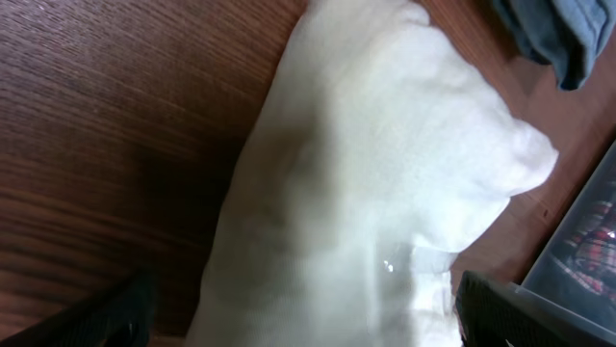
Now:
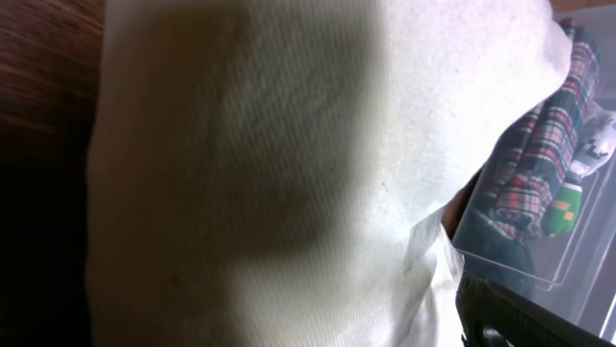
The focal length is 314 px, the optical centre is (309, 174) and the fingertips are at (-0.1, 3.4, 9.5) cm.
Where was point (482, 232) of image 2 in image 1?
[556, 278]
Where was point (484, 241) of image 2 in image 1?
[558, 286]
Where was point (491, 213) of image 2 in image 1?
[569, 262]
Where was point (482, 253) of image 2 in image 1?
[555, 299]
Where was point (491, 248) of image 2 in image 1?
[565, 294]
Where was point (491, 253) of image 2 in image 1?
[564, 300]
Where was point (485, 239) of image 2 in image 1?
[559, 285]
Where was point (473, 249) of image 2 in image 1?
[544, 292]
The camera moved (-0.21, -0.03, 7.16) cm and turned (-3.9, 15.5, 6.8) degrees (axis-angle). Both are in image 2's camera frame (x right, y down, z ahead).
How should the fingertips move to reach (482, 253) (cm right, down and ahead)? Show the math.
Match in image 1: (555, 299)
Lens distortion: small
Corrected for the turn = (555, 299) rotated by (3.9, -15.5, -6.8) degrees = (446, 238)
Parallax in x = 446 − 482 = -36 px
Pixels from centre = 446 − 309 = 137 px
Depth = (focal length × move right − pixels from centre × move ahead) / parallax = (314 × (-0.21) − 137 × 7.16) / (-36) = (-65.94 − 980.92) / (-36) = -1046.86 / (-36) = 29.1 cm
Right of the camera ≈ 16.2 cm
Down from the camera ≈ 7.5 cm
From the fingertips = (right, down, depth) − fingertips = (16.2, 7.5, 29.1) − (-0.1, 3.4, 9.5) = (16.3, 4.1, 19.6) cm
Between the fingers? no
